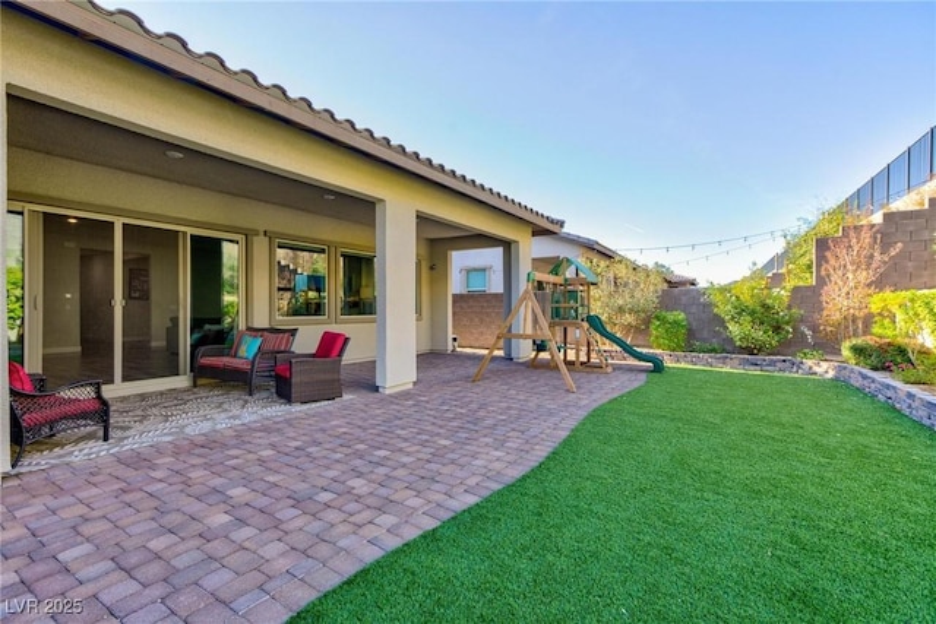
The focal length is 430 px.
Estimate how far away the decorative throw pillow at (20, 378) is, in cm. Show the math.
Edge pixels: (9, 361), (34, 391)
Real size ≈ 34.7 cm
Size in the image = √((34 - 9)² + (391 - 361)²) = 39 px
Distance = focal length × real size / size in the image = 430 × 34.7 / 39 = 382.6 cm
